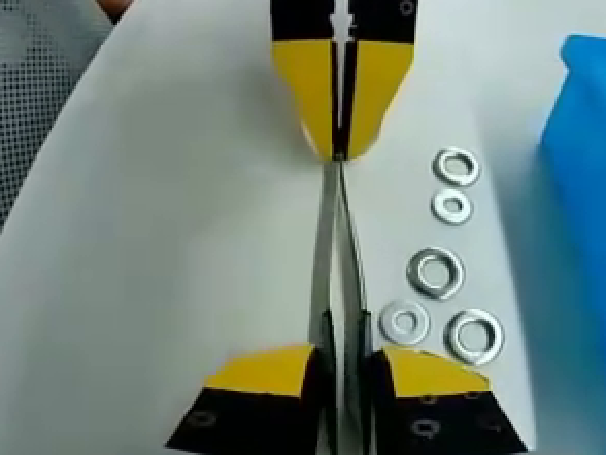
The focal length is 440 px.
For this photo, is the spot at pixel (567,27) or the spot at pixel (283,167) closer to the camera?
spot at pixel (283,167)
How far does the spot at pixel (285,77) sit from the spot at pixel (567,27)? Measure in inches.
8.2
Based on this photo, what's the distance between the spot at pixel (345,134) and the spot at pixel (442,237)? Measure in inches.
2.0
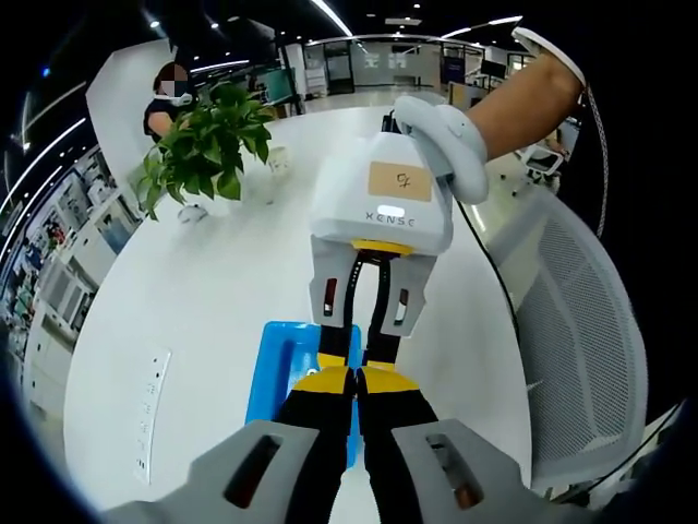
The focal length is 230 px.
For this photo, is the spot at pixel (274,140) or the spot at pixel (465,317) closer to the camera?
spot at pixel (465,317)
How far does the spot at pixel (276,231) sit from the spot at pixel (519,197)? Measure in inches.
85.9
Based on this photo, what's the distance between the spot at pixel (272,198) and the spot at pixel (259,139)? Measure in inches.
7.0
